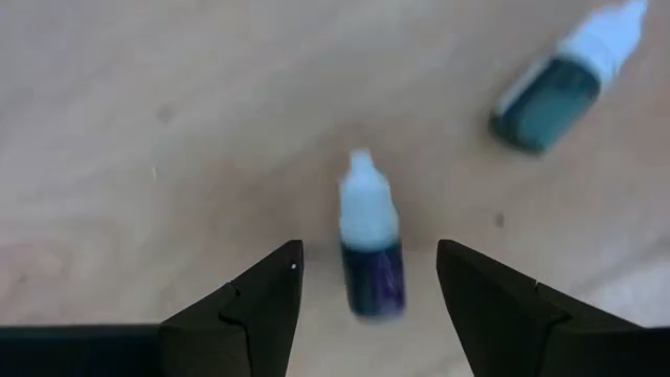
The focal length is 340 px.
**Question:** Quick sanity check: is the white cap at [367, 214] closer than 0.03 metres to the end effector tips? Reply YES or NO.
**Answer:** YES

